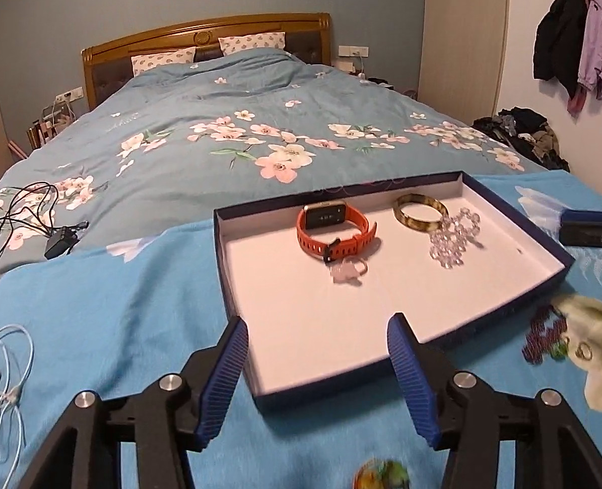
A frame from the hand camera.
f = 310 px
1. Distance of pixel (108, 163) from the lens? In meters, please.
approx. 0.68 meters
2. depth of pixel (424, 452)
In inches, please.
approx. 5 inches
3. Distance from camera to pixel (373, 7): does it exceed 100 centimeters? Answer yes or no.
yes
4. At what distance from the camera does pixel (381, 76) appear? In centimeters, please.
approx. 225 centimeters
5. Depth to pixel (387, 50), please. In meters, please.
approx. 2.11 meters
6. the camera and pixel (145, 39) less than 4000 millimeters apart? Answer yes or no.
yes
